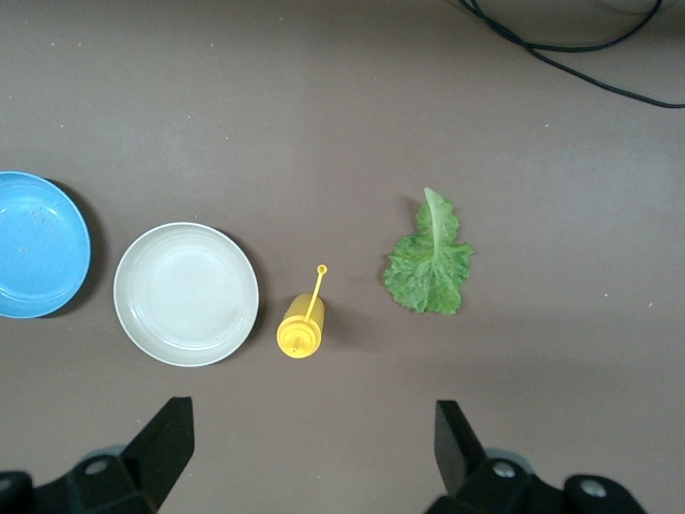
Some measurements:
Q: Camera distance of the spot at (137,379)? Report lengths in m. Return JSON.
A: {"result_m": 0.597}
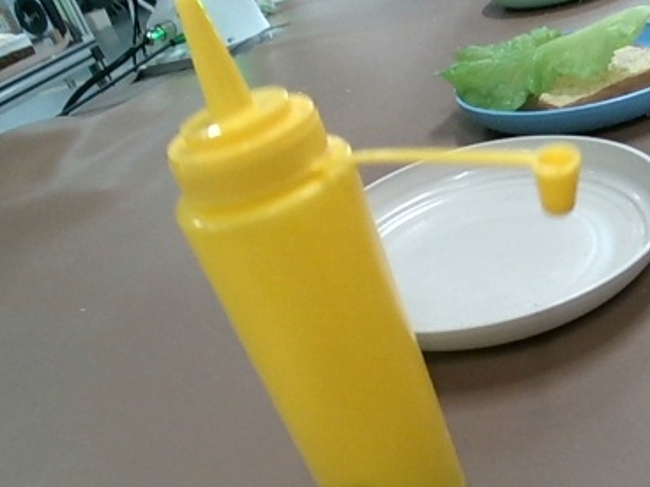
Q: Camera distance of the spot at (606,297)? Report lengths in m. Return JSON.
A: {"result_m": 0.278}
